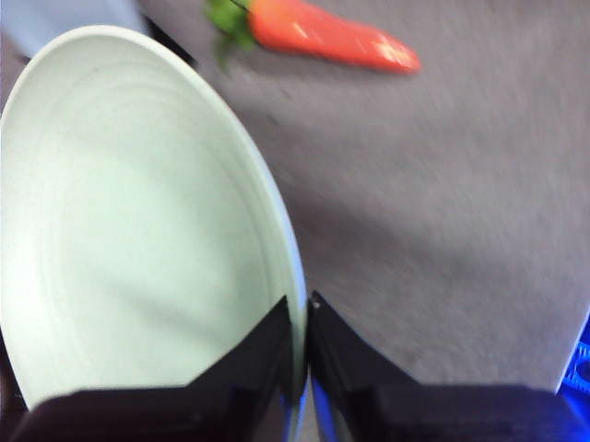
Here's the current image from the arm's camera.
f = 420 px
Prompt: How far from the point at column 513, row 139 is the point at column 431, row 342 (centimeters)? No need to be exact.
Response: approximately 15cm

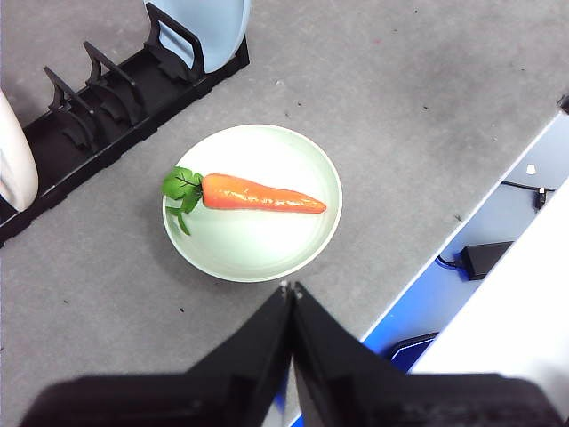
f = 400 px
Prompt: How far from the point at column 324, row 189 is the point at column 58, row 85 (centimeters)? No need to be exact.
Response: approximately 34cm

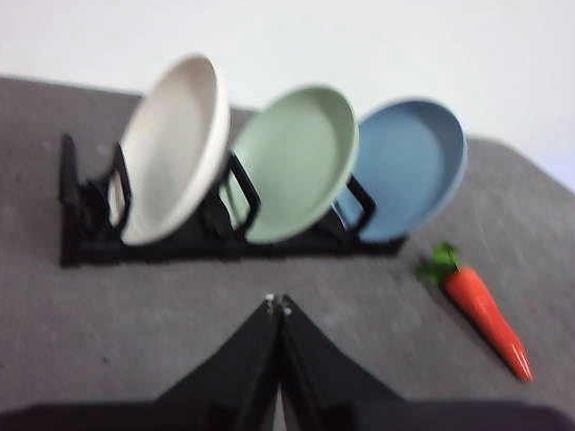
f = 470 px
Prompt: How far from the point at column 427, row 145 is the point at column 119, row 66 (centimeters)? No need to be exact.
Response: approximately 49cm

